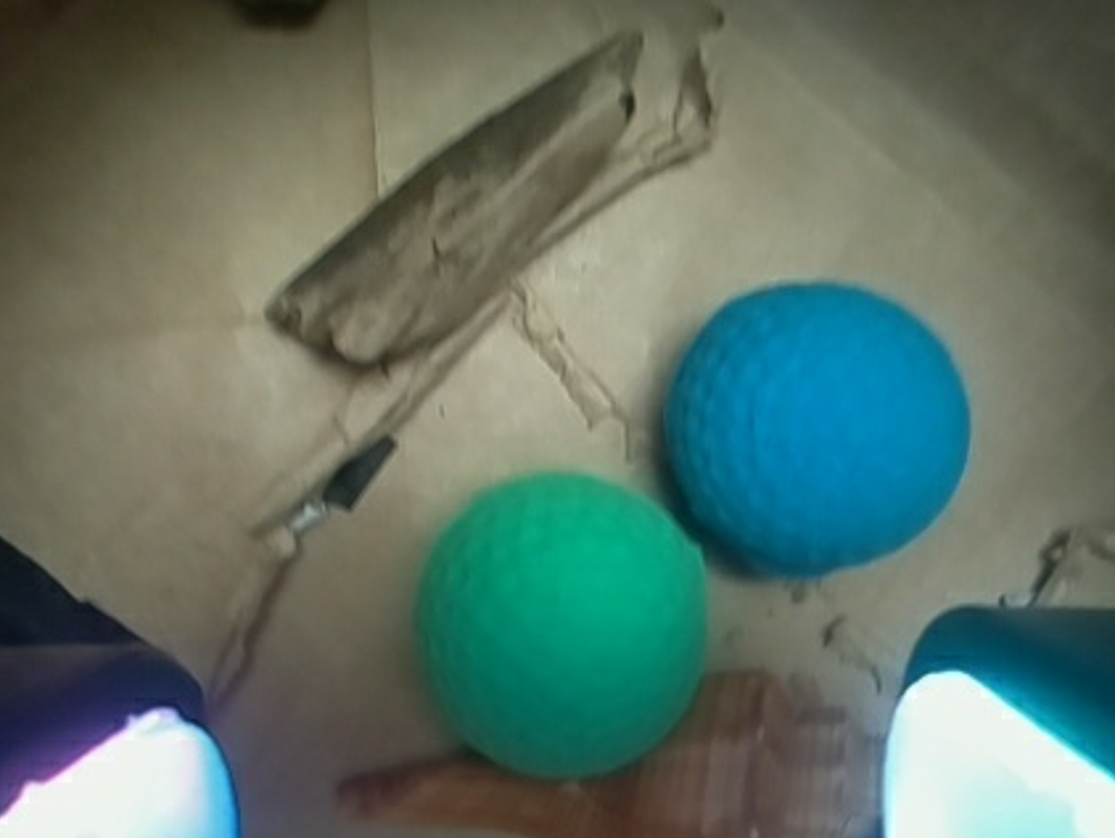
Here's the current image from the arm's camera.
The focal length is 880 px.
- Tap the green ball at [561, 604] on its right side, camera view. Does the green ball at [561, 604] end up closer or farther, relative to the blue ball at [817, 405]?
- Farther.
- When shrinking the frame from the left edge only, which survives the crop longest, the green ball at [561, 604] or the blue ball at [817, 405]?
- The blue ball.
- Suppose the photo is turned upside down. Does the green ball at [561, 604] end up nearer the bottom than the blue ball at [817, 405]?
- No.
